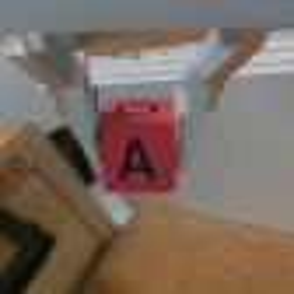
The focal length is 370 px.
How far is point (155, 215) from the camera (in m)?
0.542
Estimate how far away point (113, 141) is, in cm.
17.9
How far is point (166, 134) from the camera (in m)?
0.177
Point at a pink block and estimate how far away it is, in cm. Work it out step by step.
Position in the image: (138, 138)
Edge pixels: (99, 145), (173, 145)
Size in the image = 173 - 99 = 74 px
Actual size ≈ 3.6 cm
Depth = focal length * actual size / size in the image = 370 * 3.6 / 74 = 18.0 cm
